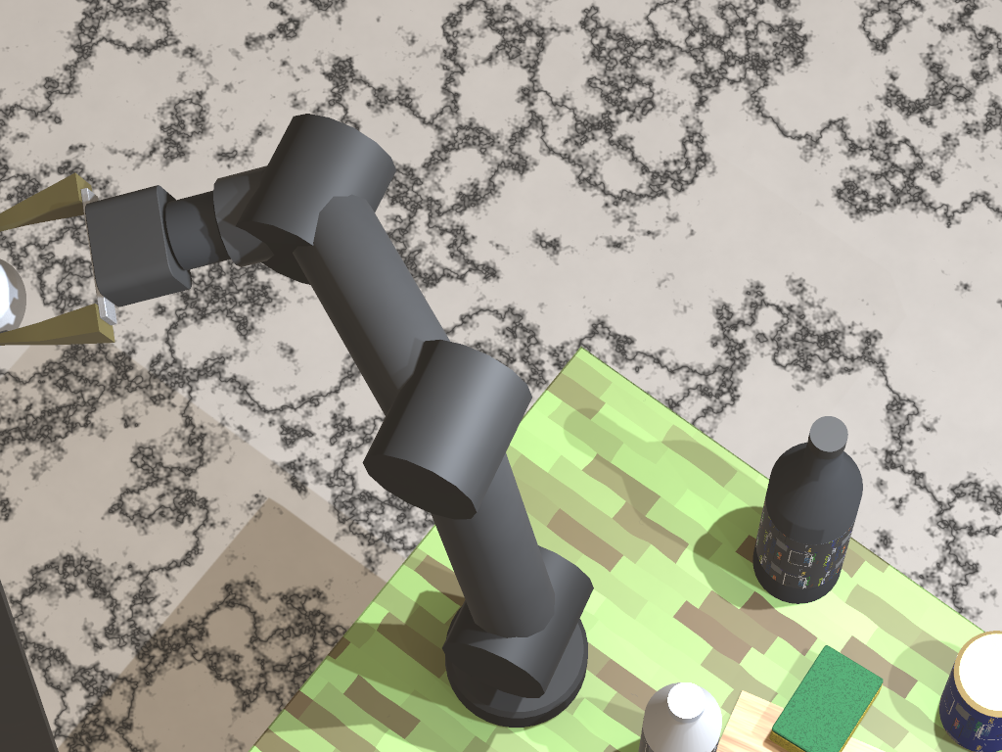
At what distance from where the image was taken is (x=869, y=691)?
10.453 feet

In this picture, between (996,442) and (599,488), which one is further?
(996,442)

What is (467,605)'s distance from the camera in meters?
3.102

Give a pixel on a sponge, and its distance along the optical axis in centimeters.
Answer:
(826, 705), 318.1 centimeters

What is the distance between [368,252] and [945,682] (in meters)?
0.696

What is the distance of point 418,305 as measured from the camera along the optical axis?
2.834 meters

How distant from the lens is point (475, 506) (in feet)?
9.091

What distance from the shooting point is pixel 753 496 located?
10.780 ft

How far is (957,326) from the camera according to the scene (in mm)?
4368

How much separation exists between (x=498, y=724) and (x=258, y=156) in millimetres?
1385

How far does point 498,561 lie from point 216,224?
0.336m

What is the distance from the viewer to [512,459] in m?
3.296

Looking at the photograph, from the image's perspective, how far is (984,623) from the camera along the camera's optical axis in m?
4.234

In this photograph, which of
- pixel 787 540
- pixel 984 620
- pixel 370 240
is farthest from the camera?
pixel 984 620

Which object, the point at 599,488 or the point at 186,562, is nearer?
the point at 599,488

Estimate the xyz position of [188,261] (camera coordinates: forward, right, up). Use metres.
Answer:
(2.933, -0.240, 0.087)

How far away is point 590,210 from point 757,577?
1226mm

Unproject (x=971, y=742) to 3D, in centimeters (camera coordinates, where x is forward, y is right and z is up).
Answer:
(317.9, 39.1, -30.5)
